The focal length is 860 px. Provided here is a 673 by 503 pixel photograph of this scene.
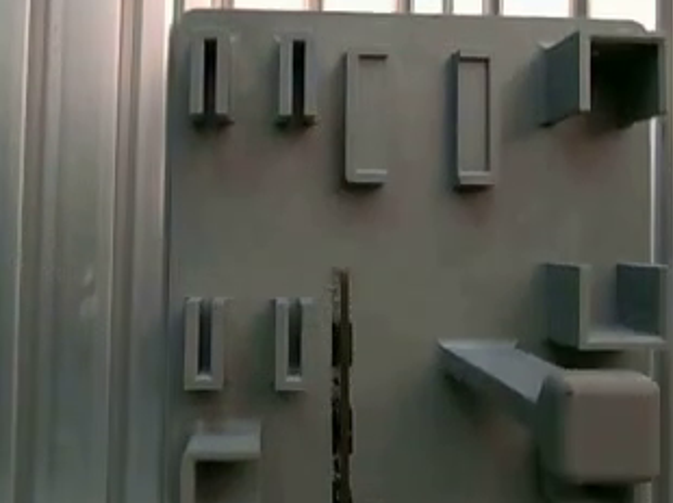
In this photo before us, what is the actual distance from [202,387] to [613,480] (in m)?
0.162

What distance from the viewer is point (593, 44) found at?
0.345 metres

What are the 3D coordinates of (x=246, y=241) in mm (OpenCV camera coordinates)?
(-38, -4, 364)

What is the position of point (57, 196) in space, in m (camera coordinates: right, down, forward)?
(-0.119, -0.024, 0.361)

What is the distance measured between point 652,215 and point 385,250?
12.0 cm

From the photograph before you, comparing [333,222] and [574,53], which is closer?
[574,53]

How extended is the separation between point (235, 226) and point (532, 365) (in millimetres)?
133

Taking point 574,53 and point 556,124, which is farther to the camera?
point 556,124

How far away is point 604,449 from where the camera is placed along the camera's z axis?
237mm

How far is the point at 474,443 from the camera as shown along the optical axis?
37.6 cm

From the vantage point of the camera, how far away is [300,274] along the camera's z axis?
366 millimetres

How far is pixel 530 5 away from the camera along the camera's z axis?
37.9cm

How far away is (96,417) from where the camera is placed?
0.365 meters

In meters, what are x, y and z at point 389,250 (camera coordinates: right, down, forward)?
(0.022, -0.001, 0.369)

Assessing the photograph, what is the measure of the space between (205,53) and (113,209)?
0.257 ft

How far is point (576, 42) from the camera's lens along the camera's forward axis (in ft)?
1.119

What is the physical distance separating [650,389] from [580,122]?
167 millimetres

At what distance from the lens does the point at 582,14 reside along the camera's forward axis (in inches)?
15.15

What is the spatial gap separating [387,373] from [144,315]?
0.349 feet

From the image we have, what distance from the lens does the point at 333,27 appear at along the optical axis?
0.365 m
